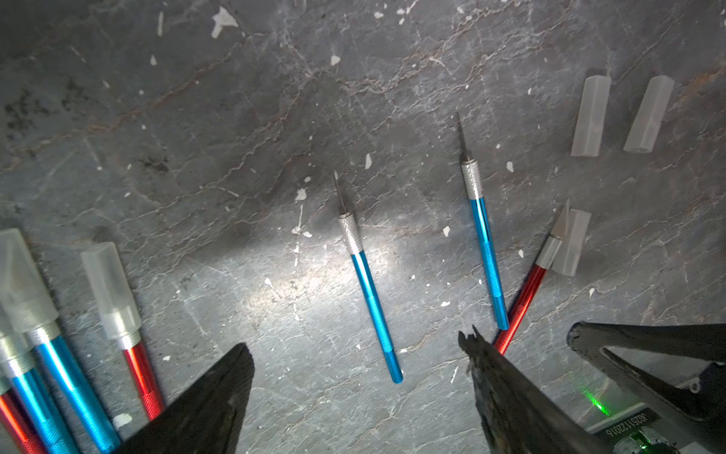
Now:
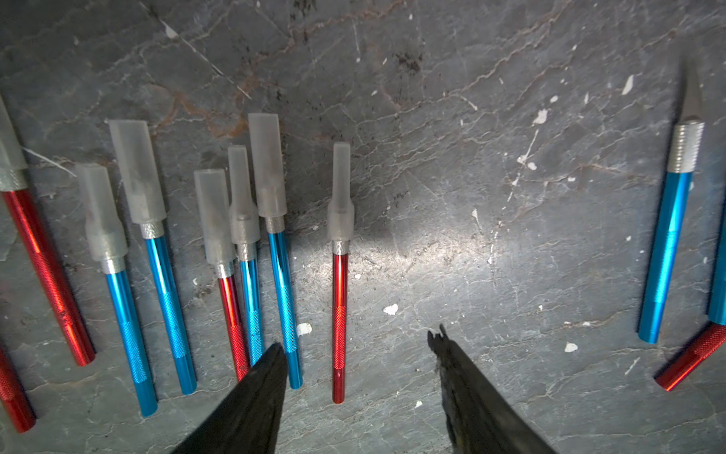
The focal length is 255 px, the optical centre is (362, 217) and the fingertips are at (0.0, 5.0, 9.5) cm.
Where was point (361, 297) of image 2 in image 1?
[176, 376]
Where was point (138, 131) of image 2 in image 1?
out of view
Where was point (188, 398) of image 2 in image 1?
out of view
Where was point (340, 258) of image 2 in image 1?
[130, 350]
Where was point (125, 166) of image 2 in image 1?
out of view
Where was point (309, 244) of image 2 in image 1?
[100, 340]
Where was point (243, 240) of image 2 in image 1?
[7, 357]
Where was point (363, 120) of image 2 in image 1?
[123, 219]
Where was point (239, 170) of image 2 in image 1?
out of view
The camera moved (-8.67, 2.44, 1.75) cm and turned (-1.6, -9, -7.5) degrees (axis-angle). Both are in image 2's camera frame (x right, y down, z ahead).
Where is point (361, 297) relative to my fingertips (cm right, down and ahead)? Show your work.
Same point in image 1: (176, 376)
Lens distortion: small
Without the rotation = (176, 376) rotated by (1.6, 9, 7.5) degrees = (218, 331)
Disparity in x = 218 - 361 = -143 px
Pixels from centre = 218 - 362 = -144 px
Depth = (focal length · move right - pixels from centre · move ahead) / disparity = (255 · (-8.67) - (-144) · 1.75) / (-143) = (-2210.85 - (-252)) / (-143) = -1958.85 / (-143) = 13.7 cm
Right of the camera ≈ -0.1 cm
Down from the camera ≈ 4.0 cm
Offset = (right, down, depth) - fingertips = (-0.1, 4.0, 13.7) - (0.0, 5.0, 9.5) = (-0.1, -1.0, 4.2) cm
Would the fingertips close on that exact spot? no
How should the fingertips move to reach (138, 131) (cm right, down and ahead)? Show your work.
Same point in image 1: out of view, so can't triangulate
Estimated depth ≈ 10.4 cm
Right of the camera ≈ -9.2 cm
Down from the camera ≈ -3.3 cm
Offset = (right, down, depth) - fingertips = (-9.2, -3.3, 10.4) - (0.0, 5.0, 9.5) = (-9.2, -8.3, 0.9) cm
Would the fingertips close on that exact spot? no
